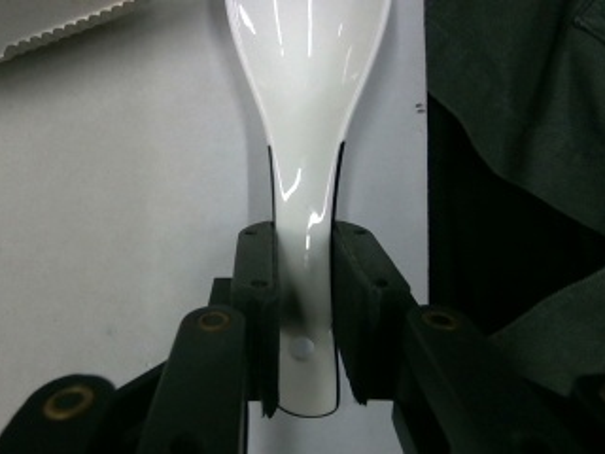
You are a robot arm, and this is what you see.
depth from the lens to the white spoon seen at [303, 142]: 0.09 meters
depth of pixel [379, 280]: 0.08 meters
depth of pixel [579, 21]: 0.18 meters
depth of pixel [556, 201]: 0.17 meters
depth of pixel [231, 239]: 0.11 meters
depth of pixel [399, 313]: 0.07 meters
